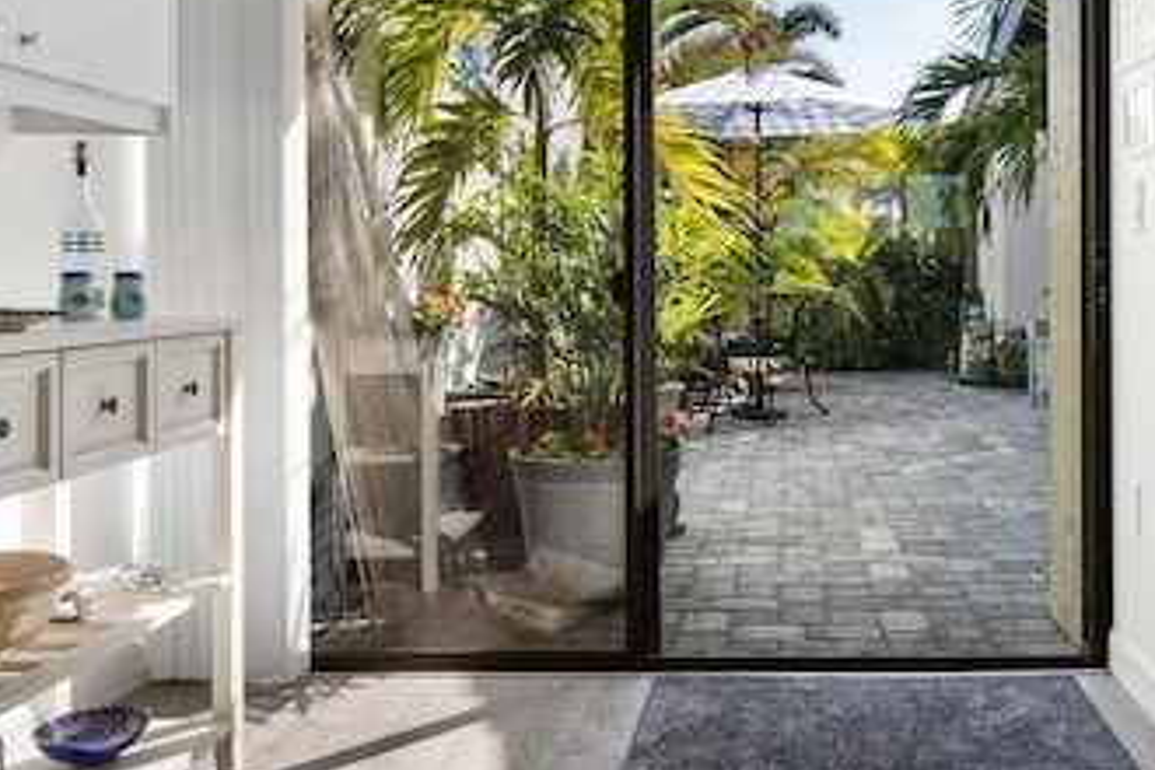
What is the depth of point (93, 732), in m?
2.56
